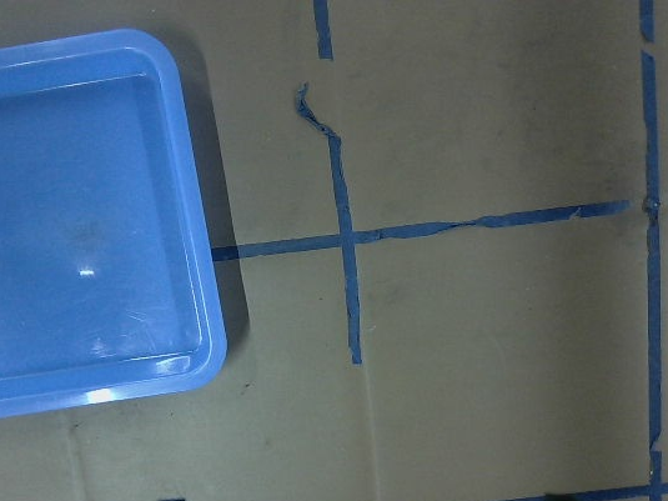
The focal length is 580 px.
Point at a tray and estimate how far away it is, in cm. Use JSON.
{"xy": [43, 225], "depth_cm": 45.4}
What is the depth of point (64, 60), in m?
0.402
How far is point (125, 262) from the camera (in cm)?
45.9
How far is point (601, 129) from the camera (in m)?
0.438
